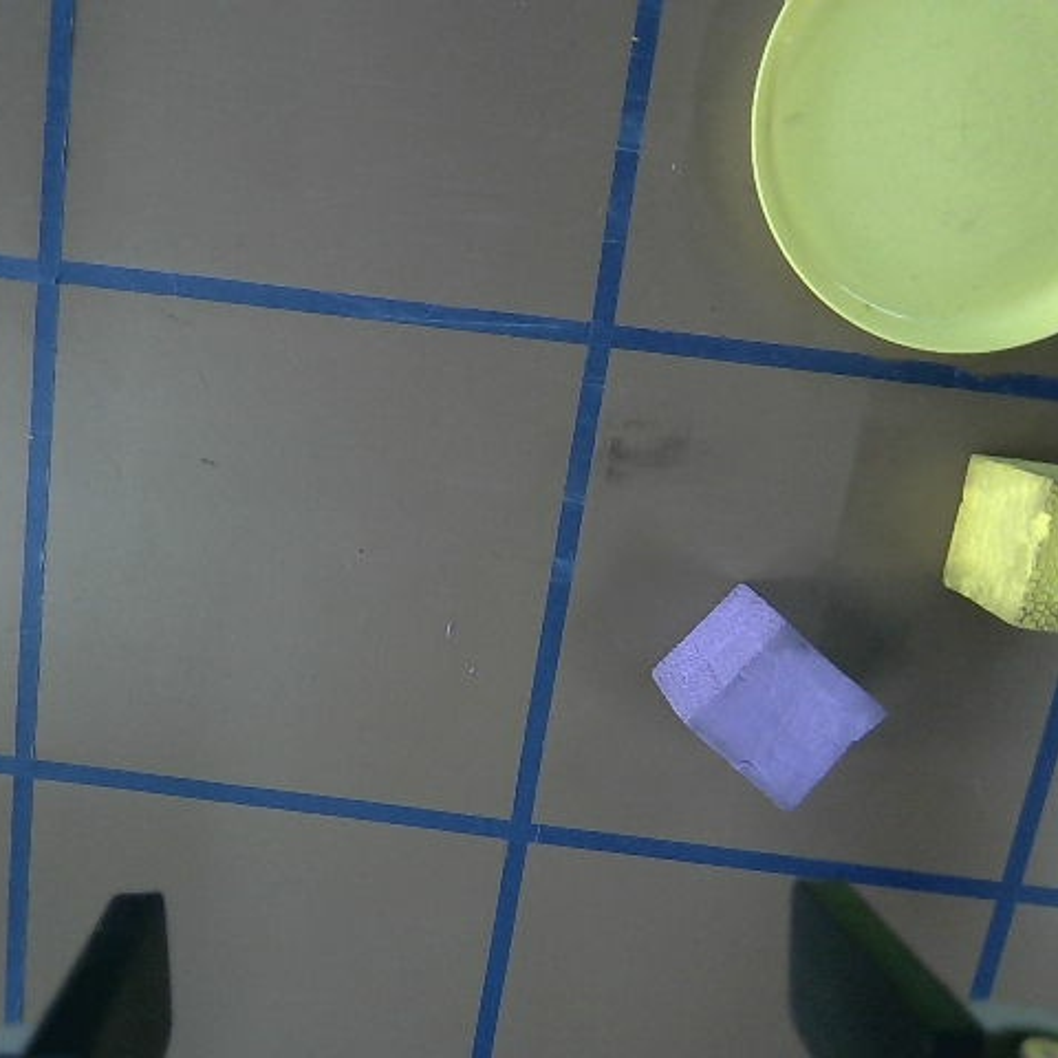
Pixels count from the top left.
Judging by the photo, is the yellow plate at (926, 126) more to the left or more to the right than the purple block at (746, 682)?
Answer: Right
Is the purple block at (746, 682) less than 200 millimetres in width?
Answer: Yes
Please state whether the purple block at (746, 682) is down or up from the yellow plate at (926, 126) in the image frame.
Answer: Down
